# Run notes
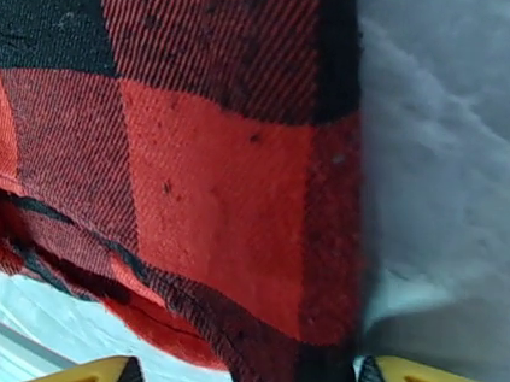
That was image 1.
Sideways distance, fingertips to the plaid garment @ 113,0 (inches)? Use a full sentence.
The lateral shift required before the jaws line up with the plaid garment @ 113,0 is 0.9 inches to the left.

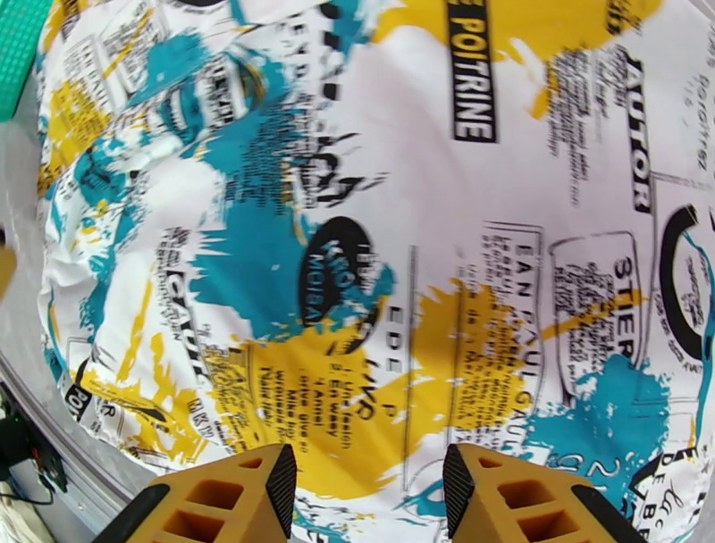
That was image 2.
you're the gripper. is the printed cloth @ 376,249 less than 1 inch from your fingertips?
nope

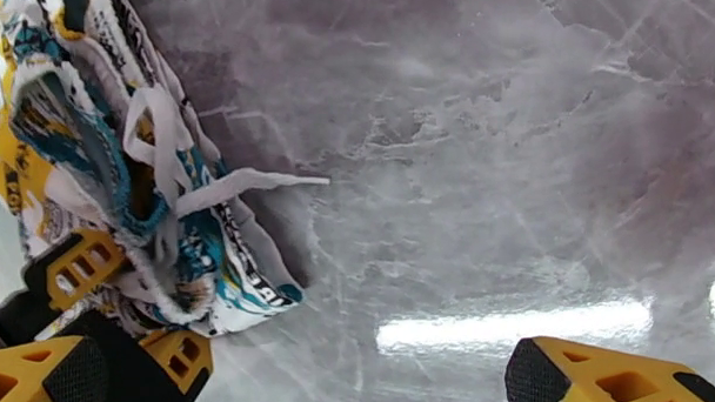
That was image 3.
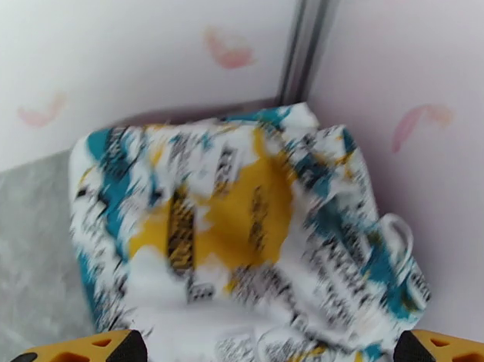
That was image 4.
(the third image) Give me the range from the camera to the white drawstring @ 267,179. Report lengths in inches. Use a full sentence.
The white drawstring @ 267,179 lies at roughly 7.3 inches from the camera.

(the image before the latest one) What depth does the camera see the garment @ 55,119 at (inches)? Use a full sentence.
In camera coordinates, the garment @ 55,119 has a depth of 7.8 inches.

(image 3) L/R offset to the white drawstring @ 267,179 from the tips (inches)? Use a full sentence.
The lateral shift required before the jaws line up with the white drawstring @ 267,179 is 0.6 inches to the left.

